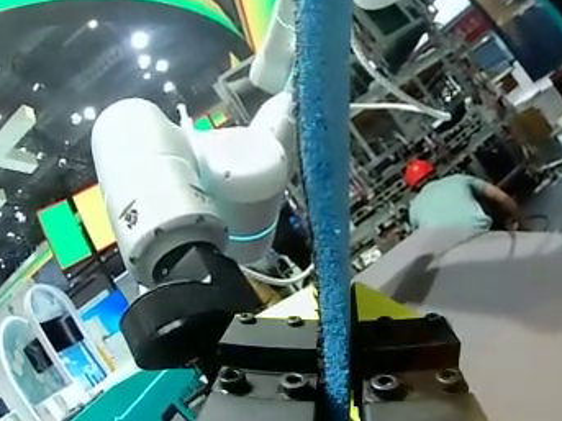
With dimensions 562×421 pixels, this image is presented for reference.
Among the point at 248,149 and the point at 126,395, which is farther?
the point at 126,395

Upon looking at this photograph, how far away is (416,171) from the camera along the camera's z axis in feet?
7.650

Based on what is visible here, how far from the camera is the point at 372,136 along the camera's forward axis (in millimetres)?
2409

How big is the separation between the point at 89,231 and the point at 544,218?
7.596 meters

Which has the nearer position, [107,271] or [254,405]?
[254,405]

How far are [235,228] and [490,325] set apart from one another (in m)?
0.303

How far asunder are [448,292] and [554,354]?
26.9 cm

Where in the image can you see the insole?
(328, 63)

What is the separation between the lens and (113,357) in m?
5.954

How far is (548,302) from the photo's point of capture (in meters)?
0.270

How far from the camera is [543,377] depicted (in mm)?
198

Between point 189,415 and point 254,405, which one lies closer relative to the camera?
point 254,405

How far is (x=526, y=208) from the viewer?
6.932 feet

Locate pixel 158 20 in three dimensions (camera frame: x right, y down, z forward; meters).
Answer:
(-2.144, -2.908, 4.770)

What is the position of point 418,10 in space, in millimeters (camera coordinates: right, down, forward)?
(1033, -1562, 2234)

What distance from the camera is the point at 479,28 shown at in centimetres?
407.8

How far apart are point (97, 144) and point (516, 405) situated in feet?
1.449

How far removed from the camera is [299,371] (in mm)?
81
